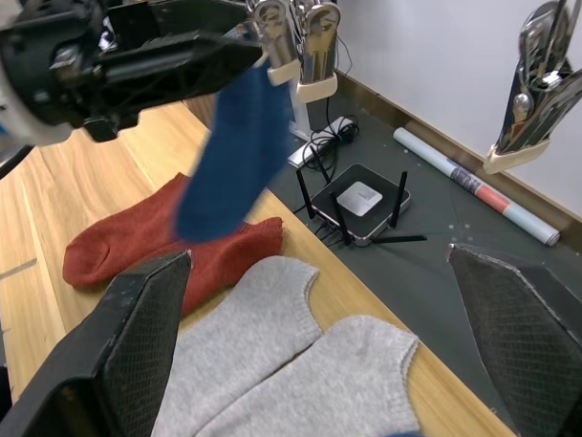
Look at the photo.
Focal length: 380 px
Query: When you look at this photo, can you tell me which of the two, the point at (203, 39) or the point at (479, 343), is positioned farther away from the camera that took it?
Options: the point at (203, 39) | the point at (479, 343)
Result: the point at (203, 39)
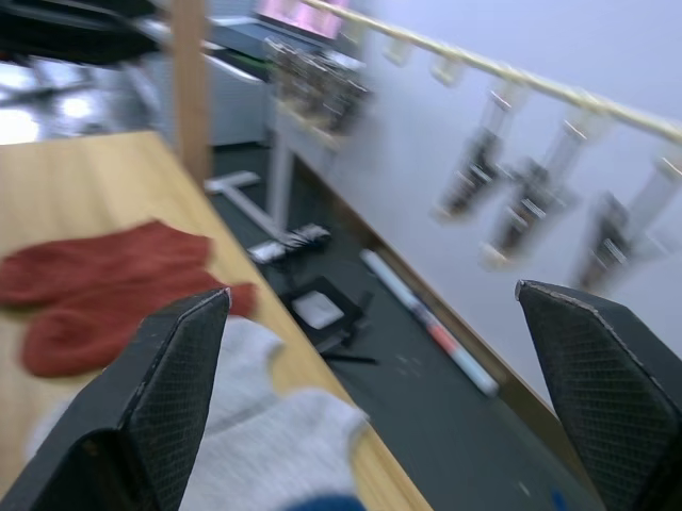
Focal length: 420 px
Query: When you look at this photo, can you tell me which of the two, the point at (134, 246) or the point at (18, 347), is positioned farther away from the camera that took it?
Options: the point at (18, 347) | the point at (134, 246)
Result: the point at (134, 246)
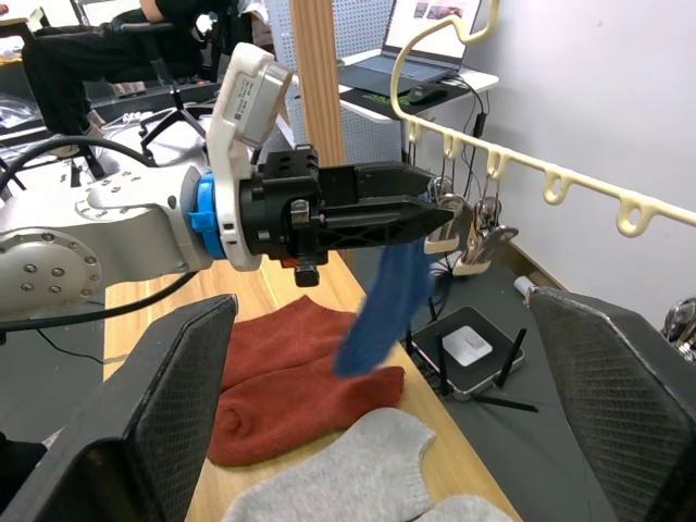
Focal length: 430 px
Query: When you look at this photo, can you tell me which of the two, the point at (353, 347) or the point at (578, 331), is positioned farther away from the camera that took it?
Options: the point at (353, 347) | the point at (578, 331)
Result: the point at (353, 347)
